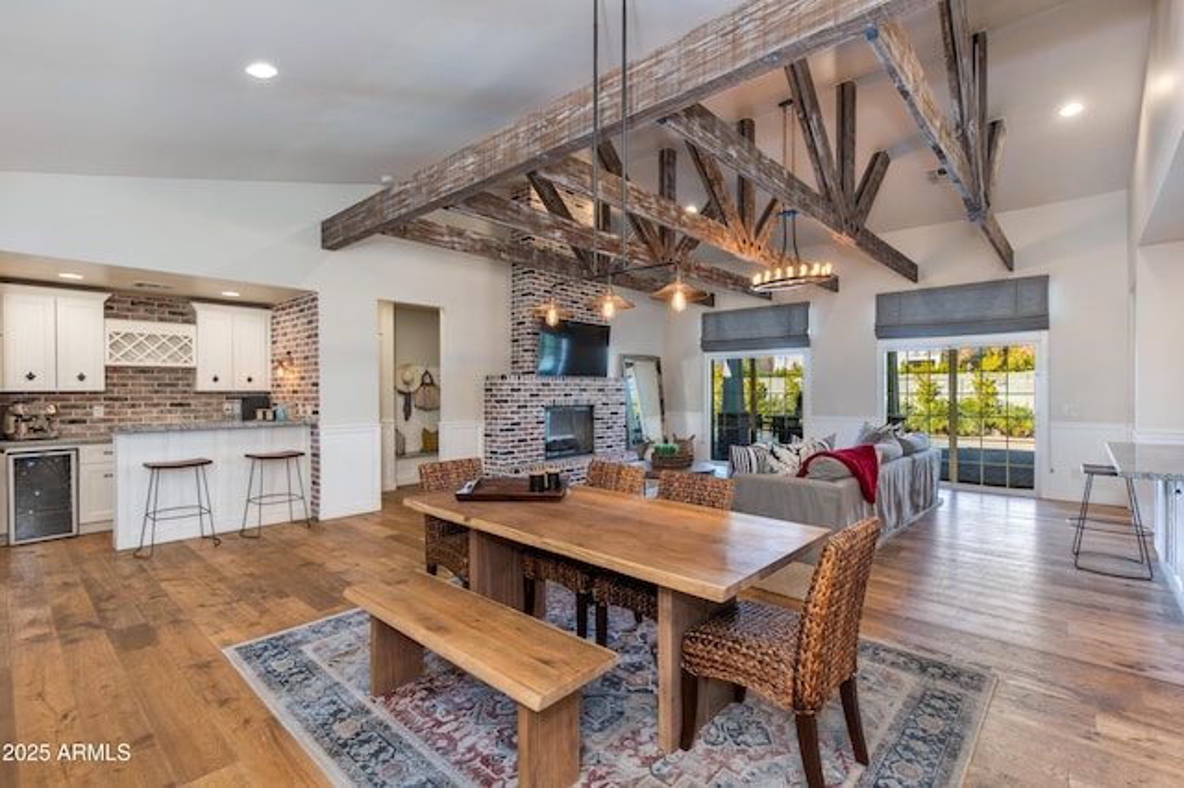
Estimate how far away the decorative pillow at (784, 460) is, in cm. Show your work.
Opposite edges: (765, 460), (800, 460)
True span ~ 28.7 cm
Span in pixels = 800 - 765 = 35 px
Focal length ~ 550 px
Distance from the camera = focal length * true span / span in pixels = 550 * 28.7 / 35 = 451.0 cm
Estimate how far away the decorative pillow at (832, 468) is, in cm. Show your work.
Opposite edges: (807, 469), (853, 475)
True span ~ 34.6 cm
Span in pixels = sqrt((853 - 807)**2 + (475 - 469)**2) = 46 px
Distance from the camera = focal length * true span / span in pixels = 550 * 34.6 / 46 = 413.7 cm
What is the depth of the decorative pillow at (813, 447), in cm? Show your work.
Opposite edges: (795, 451), (835, 435)
True span ~ 38.1 cm
Span in pixels = sqrt((835 - 795)**2 + (451 - 435)**2) = 43 px
Distance from the camera = focal length * true span / span in pixels = 550 * 38.1 / 43 = 487.3 cm
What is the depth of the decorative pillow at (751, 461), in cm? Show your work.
Opposite edges: (728, 459), (767, 459)
True span ~ 31.9 cm
Span in pixels = 767 - 728 = 39 px
Distance from the camera = focal length * true span / span in pixels = 550 * 31.9 / 39 = 449.9 cm
